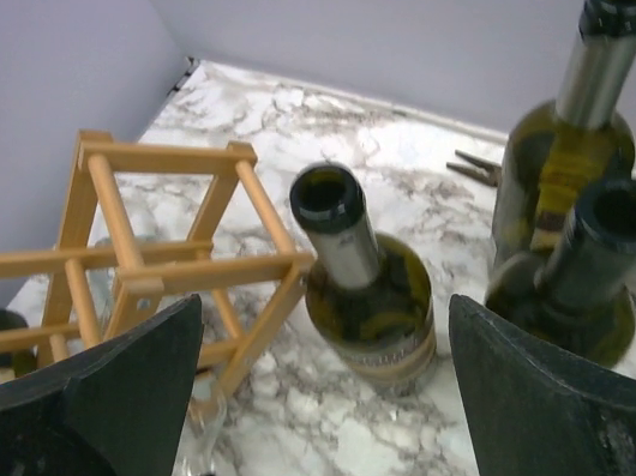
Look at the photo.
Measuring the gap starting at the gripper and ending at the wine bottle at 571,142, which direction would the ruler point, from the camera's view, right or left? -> right
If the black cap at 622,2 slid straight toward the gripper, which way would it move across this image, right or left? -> left
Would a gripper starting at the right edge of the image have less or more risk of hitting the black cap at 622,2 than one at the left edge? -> more
